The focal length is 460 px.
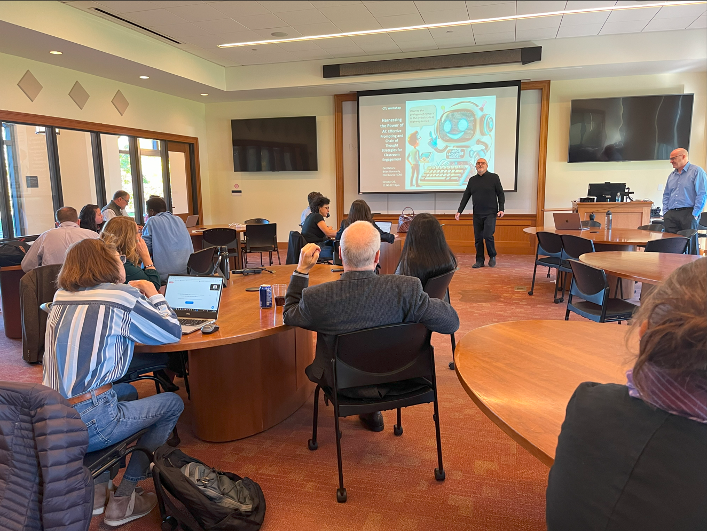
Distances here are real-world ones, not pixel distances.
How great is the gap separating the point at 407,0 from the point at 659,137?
520cm

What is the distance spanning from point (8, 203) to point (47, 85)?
5.98 feet

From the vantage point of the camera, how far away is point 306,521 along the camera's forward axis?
2.03 m

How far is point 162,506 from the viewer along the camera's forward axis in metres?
1.98

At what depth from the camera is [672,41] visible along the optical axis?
705 centimetres

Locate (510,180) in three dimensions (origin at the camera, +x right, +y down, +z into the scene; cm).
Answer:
(295, -161, 862)

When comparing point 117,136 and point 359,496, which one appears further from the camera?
point 117,136

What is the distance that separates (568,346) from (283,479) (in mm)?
1509

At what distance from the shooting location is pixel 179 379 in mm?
3549

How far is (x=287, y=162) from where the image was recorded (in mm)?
9820

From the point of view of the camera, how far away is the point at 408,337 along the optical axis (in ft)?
6.70

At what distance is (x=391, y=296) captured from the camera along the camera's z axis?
2047 mm

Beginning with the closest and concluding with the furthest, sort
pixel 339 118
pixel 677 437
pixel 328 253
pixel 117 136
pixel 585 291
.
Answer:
pixel 677 437
pixel 585 291
pixel 328 253
pixel 117 136
pixel 339 118

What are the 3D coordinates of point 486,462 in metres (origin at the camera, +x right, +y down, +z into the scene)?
(0.70, 1.03, 2.40)

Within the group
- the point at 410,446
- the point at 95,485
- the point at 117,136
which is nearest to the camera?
the point at 95,485

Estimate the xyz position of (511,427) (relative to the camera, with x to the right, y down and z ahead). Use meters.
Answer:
(0.44, 0.45, 1.28)

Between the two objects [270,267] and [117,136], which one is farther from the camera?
[117,136]

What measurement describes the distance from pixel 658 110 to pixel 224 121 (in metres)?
8.49

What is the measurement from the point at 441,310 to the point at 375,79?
23.7 ft

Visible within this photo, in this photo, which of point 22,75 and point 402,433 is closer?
point 402,433

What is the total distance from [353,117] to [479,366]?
846 centimetres

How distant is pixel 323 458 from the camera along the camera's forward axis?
248cm

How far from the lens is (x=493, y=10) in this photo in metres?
6.11
